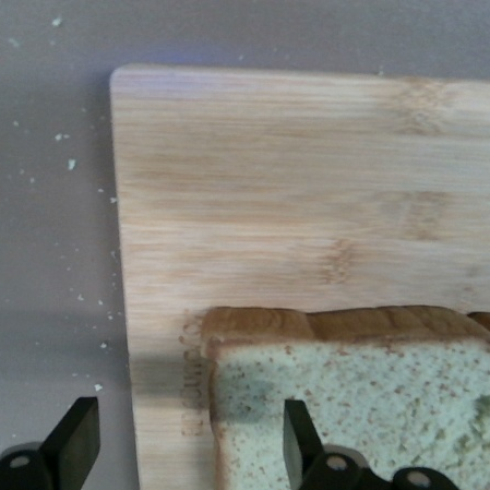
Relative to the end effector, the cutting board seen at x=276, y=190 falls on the right.
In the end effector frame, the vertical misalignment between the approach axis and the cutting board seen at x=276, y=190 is 9 cm up.
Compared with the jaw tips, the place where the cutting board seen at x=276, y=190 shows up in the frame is higher.
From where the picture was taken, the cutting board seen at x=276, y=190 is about 14 cm away.
